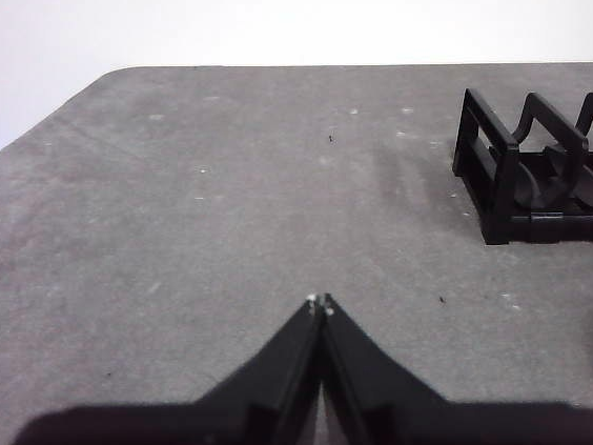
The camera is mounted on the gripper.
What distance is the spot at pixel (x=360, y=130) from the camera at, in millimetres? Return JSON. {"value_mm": 532}
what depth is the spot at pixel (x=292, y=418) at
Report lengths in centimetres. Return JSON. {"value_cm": 8.4}
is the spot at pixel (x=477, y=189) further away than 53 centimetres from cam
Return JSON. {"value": false}
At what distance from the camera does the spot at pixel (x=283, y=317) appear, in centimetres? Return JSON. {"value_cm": 29.5}
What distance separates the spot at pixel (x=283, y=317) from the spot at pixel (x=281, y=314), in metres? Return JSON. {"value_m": 0.003}
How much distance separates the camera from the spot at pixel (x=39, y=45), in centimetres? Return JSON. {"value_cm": 74.3}
